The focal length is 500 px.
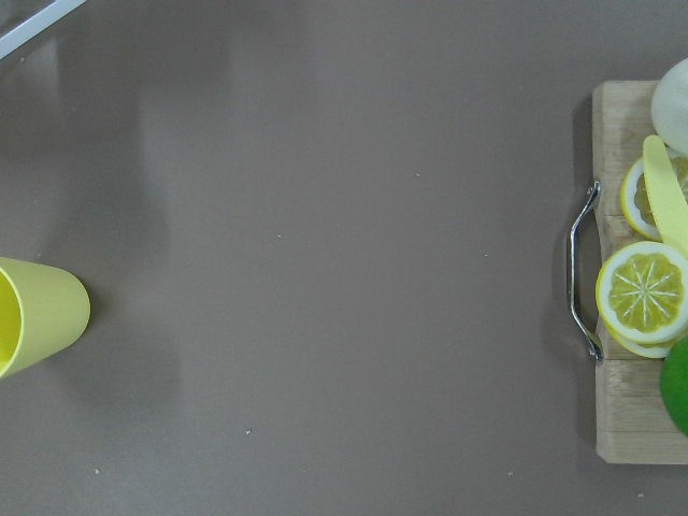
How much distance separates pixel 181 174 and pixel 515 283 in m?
0.233

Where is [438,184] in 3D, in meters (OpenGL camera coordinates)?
(0.061, 0.050, -0.328)

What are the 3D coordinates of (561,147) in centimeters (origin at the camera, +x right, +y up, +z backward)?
(14.1, 7.3, -32.4)

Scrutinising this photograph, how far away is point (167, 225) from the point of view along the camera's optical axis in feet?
1.105

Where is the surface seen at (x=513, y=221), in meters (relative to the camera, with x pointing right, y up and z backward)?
(0.109, 0.025, -0.325)

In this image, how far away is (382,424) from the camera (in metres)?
0.326

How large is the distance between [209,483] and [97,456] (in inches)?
3.08

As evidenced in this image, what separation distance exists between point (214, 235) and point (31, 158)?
0.457 feet

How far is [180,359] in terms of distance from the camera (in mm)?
334

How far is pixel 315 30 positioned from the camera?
33.5 centimetres

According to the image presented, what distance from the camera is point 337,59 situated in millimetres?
334

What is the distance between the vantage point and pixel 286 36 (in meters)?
0.336

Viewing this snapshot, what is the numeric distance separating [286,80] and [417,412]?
0.774 feet

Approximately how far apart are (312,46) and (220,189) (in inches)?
4.47

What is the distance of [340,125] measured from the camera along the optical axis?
332mm

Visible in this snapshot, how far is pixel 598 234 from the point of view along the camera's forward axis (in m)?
0.321

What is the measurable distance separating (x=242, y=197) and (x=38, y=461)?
22.7cm

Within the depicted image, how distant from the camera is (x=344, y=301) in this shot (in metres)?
0.329
